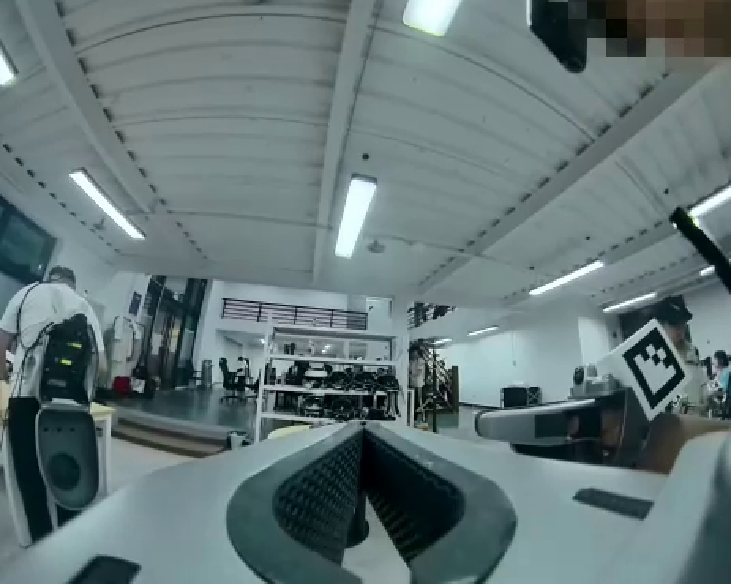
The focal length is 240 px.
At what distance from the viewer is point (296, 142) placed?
5.387ft

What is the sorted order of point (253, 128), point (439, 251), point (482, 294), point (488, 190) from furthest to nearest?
point (482, 294) > point (439, 251) > point (488, 190) > point (253, 128)

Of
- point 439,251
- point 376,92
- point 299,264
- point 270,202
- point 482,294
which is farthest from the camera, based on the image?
point 482,294

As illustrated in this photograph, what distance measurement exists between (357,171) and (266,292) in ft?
16.819

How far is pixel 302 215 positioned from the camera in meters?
2.505

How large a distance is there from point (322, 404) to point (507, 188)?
10.748 ft

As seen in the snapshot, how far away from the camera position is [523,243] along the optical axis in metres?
2.729

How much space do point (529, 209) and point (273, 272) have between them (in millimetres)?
3575

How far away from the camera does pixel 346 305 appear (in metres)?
6.441

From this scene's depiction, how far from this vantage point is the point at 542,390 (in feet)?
14.650

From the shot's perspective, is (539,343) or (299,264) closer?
(299,264)

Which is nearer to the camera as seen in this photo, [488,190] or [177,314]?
[488,190]

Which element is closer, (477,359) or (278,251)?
(278,251)

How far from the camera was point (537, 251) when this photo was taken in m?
2.841

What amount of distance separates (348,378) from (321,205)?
2.243 metres

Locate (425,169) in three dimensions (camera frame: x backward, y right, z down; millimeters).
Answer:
(-1883, 505, -1033)

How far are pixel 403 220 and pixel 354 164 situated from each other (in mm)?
903

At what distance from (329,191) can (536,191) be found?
1.898m

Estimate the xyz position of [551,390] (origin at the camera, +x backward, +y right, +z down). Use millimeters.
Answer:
(-4258, 4137, 2101)

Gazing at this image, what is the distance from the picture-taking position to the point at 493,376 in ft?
18.921

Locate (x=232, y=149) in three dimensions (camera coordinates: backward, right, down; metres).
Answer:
(-1.638, -1.057, -1.180)

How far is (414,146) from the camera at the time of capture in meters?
1.662

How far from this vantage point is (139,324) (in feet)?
12.074
